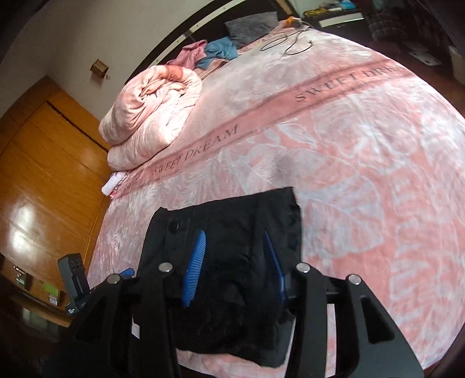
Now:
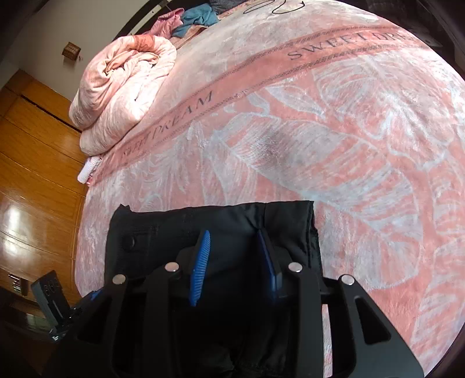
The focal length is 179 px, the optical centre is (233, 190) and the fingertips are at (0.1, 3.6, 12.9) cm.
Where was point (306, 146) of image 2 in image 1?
[302, 165]
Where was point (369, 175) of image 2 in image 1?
[343, 181]
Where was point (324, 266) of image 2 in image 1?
[312, 238]
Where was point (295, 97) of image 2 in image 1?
[297, 132]
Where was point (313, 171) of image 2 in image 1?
[306, 181]
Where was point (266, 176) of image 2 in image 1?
[276, 186]
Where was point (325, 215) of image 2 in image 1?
[313, 207]
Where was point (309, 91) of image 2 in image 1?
[307, 127]
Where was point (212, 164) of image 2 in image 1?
[238, 179]
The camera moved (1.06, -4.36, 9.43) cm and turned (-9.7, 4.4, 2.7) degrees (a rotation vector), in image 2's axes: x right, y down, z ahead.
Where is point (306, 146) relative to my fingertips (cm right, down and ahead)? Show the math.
Match in image 1: (302, 165)
Lens distortion: small
With the camera's turn undone = (302, 165) rotated by (9.7, -4.4, -2.7) degrees = (287, 131)
Parallax in x = 287 − 306 = -19 px
Pixels from centre = 287 − 233 = 54 px
Depth = (focal length × move right − pixels from centre × move ahead) ÷ parallax = (179 × 1.06 − 54 × 9.43) ÷ (-19) = (189.74 − 509.22) ÷ (-19) = -319.48 ÷ (-19) = 16.8 cm
Right of the camera ≈ 7.4 cm
Down from the camera ≈ -4.5 cm
From the fingertips = (right, down, depth) − fingertips = (7.4, -4.5, 16.8) − (0.1, 3.6, 12.9) = (7.3, -8.1, 3.9) cm
Between the fingers? no
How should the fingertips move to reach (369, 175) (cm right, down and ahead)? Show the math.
Match in image 1: (343, 181)
Lens distortion: too large to triangulate
Depth by eye ≈ 12.9 cm
Right of the camera ≈ 12.5 cm
Down from the camera ≈ -1.4 cm
From the fingertips = (right, down, depth) − fingertips = (12.5, -1.4, 12.9) − (0.1, 3.6, 12.9) = (12.4, -5.0, 0.0) cm
Between the fingers? no
